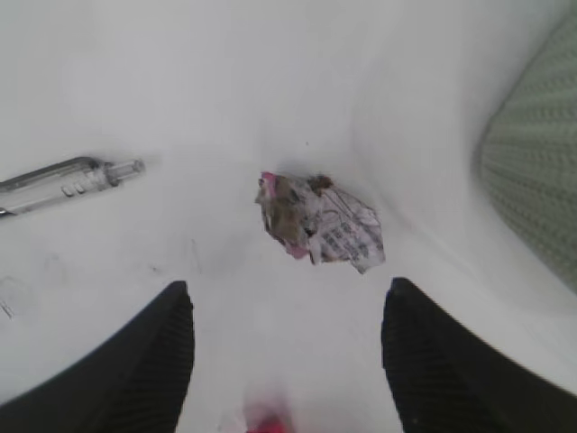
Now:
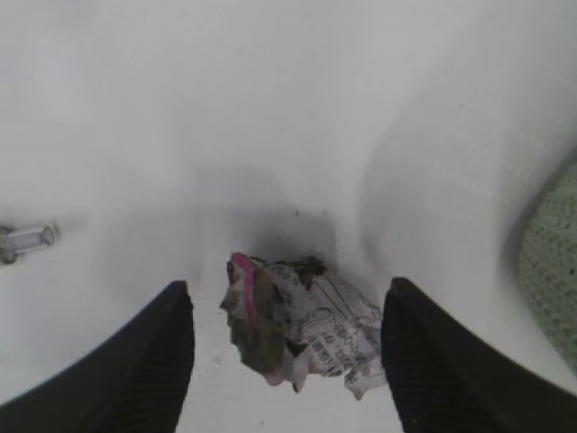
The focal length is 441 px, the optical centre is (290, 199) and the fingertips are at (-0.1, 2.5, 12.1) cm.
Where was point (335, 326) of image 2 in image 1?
[341, 223]
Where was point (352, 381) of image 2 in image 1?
[356, 260]
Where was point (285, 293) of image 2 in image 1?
[300, 196]
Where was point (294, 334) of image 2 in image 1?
[311, 227]
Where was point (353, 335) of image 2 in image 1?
[356, 230]
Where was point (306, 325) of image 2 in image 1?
[320, 222]
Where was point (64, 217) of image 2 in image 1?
[146, 154]
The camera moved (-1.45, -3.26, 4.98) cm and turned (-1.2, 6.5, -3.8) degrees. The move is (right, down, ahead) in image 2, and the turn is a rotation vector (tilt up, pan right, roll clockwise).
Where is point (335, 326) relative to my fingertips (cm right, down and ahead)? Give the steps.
Same point in image 1: (341, 223)
Lens distortion: small
Without the rotation = (341, 223) rotated by (1.2, -6.5, 3.8) degrees = (289, 215)
Shift in y = 215 - 326 = -111 px
Pixels from centre = 215 - 199 = 16 px
Depth = (focal length * move down - pixels from centre * move ahead) / shift = (441 * (-3.26) - 16 * 4.98) / (-111) = (-1437.66 - 79.68) / (-111) = -1517.34 / (-111) = 13.7 cm
Right of the camera = (x - centre x) * depth / focal length = (335 - 290) * 13.7 / 441 = 1.4 cm
Down from the camera = (y - centre y) * depth / focal length = (326 - 199) * 13.7 / 441 = 3.9 cm
From the fingertips = (right, down, depth) - fingertips = (1.4, 3.9, 13.7) - (-0.1, 2.5, 12.1) = (1.5, 1.4, 1.6) cm
Between the fingers? no
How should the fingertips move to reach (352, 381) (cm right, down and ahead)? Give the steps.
Same point in image 1: (356, 260)
Lens distortion: small
Without the rotation = (356, 260) rotated by (1.2, -6.5, 3.8) degrees = (302, 253)
Shift in y = 253 - 381 = -128 px
Pixels from centre = 253 - 199 = 54 px
Depth = (focal length * move down - pixels from centre * move ahead) / shift = (441 * (-3.26) - 54 * 4.98) / (-128) = (-1437.66 - 268.92) / (-128) = -1706.58 / (-128) = 13.3 cm
Right of the camera = (x - centre x) * depth / focal length = (352 - 290) * 13.3 / 441 = 1.9 cm
Down from the camera = (y - centre y) * depth / focal length = (381 - 199) * 13.3 / 441 = 5.5 cm
From the fingertips = (right, down, depth) - fingertips = (1.9, 5.5, 13.3) - (-0.1, 2.5, 12.1) = (2.0, 3.0, 1.2) cm
Between the fingers? no
